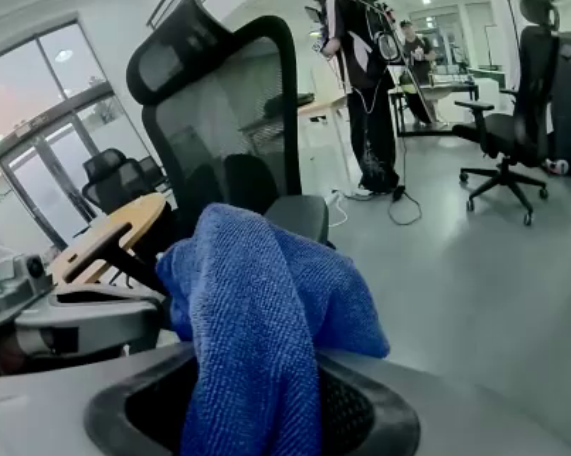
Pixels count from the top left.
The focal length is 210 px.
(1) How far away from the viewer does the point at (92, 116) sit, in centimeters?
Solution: 282.9
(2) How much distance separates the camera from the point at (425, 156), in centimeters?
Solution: 193.4
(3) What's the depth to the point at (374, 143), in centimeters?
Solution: 145.3
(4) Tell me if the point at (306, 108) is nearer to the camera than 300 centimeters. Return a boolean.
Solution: True
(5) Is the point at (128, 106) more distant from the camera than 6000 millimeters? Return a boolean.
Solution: False
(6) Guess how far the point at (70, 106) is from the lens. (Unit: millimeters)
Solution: 2433
